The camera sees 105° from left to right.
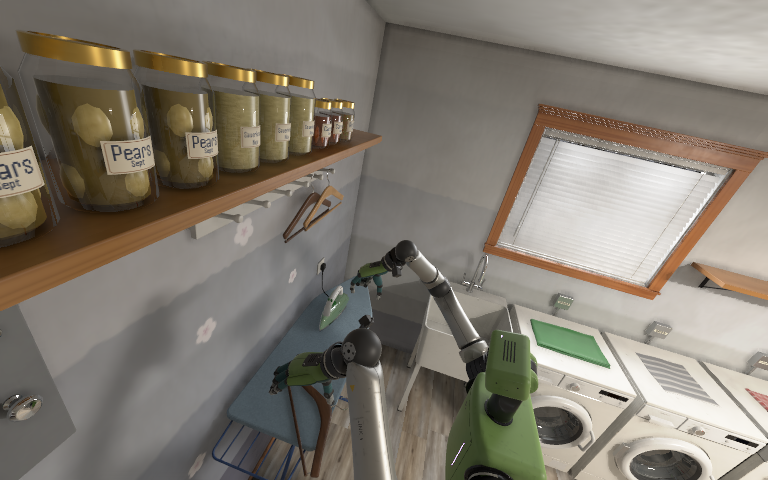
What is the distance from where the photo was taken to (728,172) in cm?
161.6

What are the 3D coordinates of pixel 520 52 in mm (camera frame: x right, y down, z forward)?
(747, -1025, 1621)

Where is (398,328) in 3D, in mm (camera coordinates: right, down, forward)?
(128, 779, 2610)

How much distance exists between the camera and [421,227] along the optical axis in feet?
7.131

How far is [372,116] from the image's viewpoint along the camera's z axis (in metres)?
1.942

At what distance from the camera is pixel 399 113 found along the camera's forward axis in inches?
74.60

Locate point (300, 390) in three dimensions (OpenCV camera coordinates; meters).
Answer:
(-0.354, 0.638, 1.256)

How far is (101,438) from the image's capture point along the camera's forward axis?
0.665 meters

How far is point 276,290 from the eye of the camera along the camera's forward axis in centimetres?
132.1

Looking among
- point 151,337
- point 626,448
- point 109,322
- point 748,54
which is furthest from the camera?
point 626,448

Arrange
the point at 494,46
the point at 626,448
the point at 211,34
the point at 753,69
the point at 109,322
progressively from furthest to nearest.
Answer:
the point at 626,448 > the point at 494,46 > the point at 753,69 > the point at 211,34 > the point at 109,322

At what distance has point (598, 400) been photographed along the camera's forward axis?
5.648ft

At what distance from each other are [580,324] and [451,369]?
1.044m

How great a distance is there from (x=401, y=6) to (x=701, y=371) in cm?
282.9

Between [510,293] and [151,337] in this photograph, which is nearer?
[151,337]

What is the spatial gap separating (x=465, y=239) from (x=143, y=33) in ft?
6.344

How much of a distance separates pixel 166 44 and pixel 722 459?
9.868ft

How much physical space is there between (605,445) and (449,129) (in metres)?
2.172

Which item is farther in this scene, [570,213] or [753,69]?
[570,213]

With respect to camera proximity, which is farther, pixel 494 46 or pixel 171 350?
pixel 494 46

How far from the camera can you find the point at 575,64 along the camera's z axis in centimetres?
158.5

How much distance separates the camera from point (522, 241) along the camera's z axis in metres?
2.054

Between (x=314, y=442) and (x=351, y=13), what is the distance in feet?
5.652
